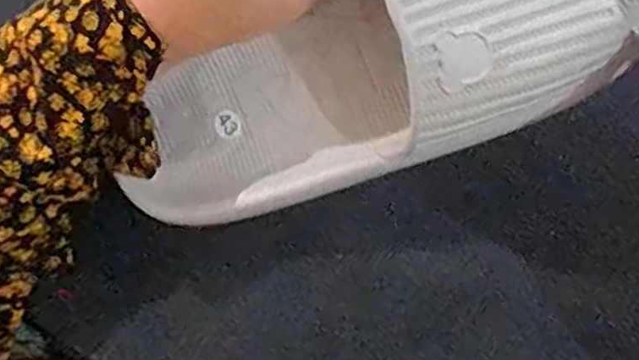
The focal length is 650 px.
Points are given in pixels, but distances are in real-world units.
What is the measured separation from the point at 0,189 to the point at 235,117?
0.312 ft

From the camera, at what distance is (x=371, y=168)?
0.926 ft

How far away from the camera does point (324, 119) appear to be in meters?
0.287

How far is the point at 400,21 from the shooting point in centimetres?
22.2

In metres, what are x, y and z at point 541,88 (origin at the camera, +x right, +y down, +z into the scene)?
(0.087, -0.035, 0.244)

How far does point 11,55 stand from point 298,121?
116mm

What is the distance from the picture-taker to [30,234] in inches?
11.76

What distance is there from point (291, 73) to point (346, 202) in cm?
22.1

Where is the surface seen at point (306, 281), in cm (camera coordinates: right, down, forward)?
(-0.7, 7.2, 49.8)

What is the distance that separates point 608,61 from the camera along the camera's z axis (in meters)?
0.242

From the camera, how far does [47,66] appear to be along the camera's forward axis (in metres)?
0.262

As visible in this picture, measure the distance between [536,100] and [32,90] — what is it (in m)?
0.197

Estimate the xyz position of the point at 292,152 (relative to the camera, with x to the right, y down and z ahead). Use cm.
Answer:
(-1.1, -1.3, 29.2)

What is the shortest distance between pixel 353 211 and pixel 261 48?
231 mm

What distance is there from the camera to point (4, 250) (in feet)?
0.971

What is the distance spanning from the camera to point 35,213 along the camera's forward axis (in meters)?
0.295

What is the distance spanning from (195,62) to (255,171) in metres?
0.058

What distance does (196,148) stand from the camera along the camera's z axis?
1.013 feet

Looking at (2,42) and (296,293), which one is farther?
(296,293)
